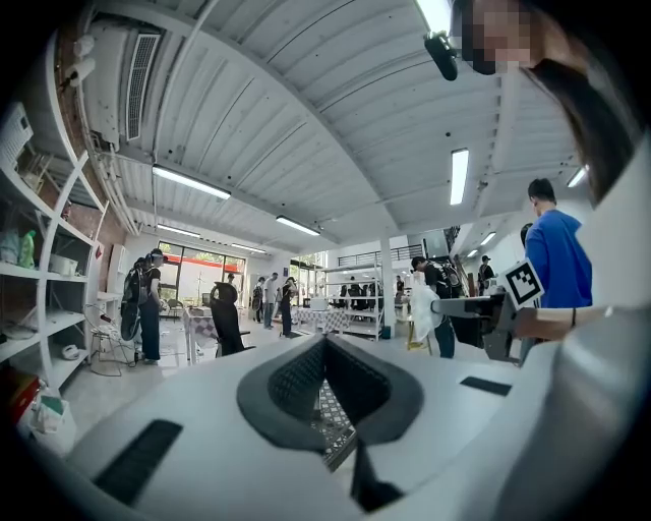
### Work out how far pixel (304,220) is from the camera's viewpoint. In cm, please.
Approximately 375.9 centimeters.

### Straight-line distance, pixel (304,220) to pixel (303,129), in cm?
Approximately 235.2 centimeters.

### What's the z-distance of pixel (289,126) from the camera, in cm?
Approximately 143.1 centimeters.

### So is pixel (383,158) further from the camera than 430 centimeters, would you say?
No.

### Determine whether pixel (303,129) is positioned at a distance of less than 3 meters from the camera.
Yes.

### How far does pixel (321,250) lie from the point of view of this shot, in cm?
Approximately 491.2 centimeters.

